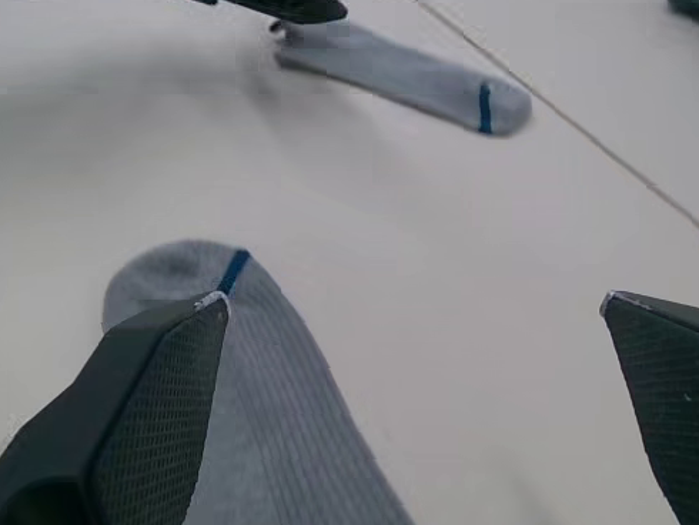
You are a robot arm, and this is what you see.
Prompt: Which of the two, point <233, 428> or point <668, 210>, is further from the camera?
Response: point <668, 210>

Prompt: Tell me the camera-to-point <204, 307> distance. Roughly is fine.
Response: around 9 centimetres

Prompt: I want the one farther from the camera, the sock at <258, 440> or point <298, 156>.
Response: point <298, 156>

